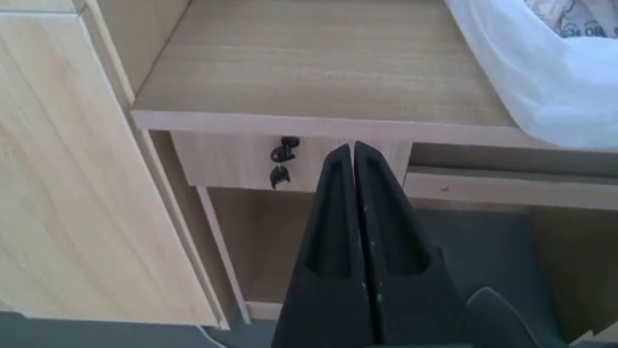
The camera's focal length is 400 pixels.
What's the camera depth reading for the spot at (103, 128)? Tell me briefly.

0.458 metres, roughly.

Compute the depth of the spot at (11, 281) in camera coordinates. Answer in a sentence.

Its depth is about 0.771 metres.

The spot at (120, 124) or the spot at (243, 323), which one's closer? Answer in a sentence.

The spot at (120, 124) is in front.

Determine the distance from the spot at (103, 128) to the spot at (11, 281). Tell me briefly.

About 0.521 metres.

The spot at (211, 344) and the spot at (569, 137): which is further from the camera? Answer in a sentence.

The spot at (211, 344) is the more distant one.

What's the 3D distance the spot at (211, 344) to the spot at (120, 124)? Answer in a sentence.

My estimate is 0.674 metres.

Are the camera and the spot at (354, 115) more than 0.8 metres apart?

no

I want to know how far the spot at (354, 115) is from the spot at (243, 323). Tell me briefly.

Looks like 0.718 metres.

